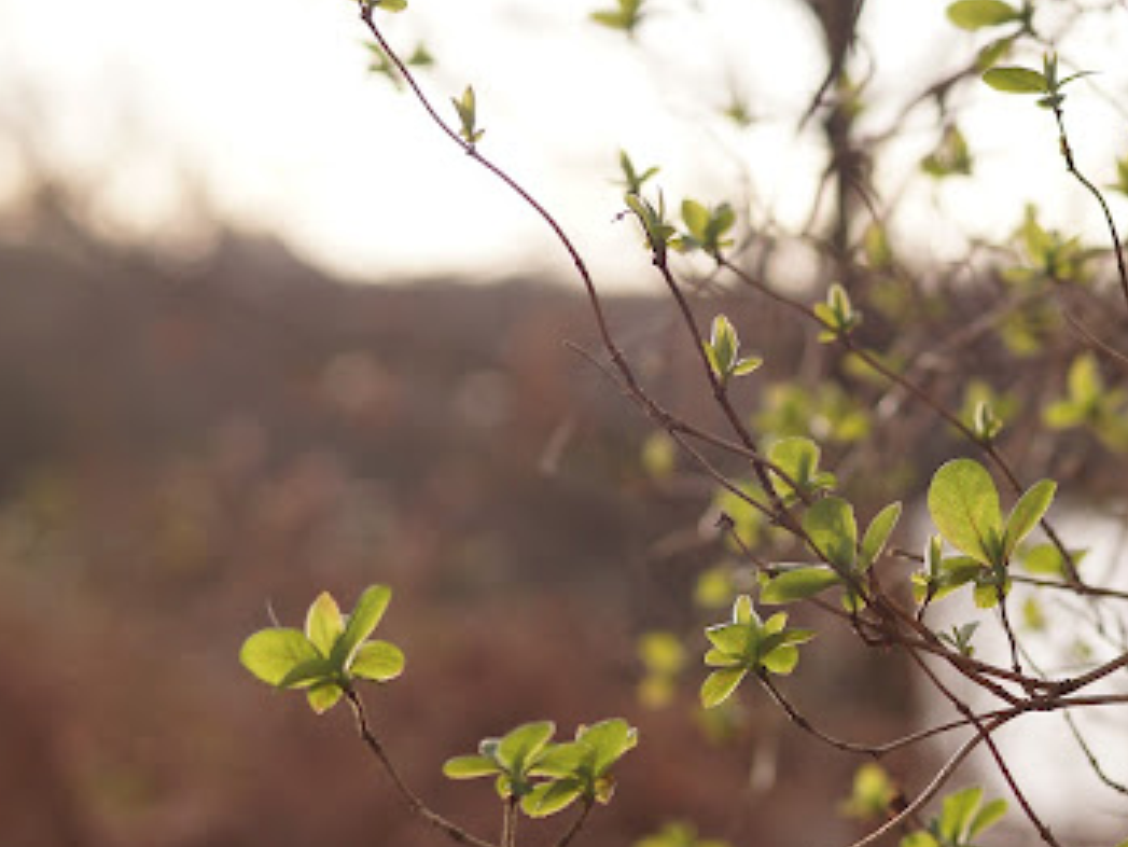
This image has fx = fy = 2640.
The leaf pair at x=547, y=764: how long?

48 mm.

What is the depth value of the leaf pair at x=547, y=764?

633 mm.

